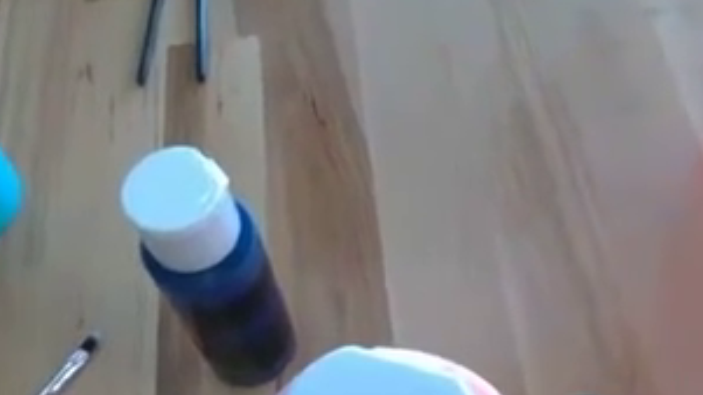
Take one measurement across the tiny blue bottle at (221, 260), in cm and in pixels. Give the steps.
True span ≈ 3.1 cm
Edges: (165, 296), (260, 236)
Apparent span = √((260 - 165)² + (296 - 236)²) = 112 px
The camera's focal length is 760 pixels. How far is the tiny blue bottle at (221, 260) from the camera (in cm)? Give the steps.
Depth = focal length · true span / apparent span = 760 · 3.1 / 112 = 21.0 cm
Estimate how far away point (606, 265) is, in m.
0.28
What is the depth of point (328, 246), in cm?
29.9
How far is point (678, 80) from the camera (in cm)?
32.4
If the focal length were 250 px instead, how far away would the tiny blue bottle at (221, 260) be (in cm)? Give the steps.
Depth = focal length · true span / apparent span = 250 · 3.1 / 112 = 6.9 cm
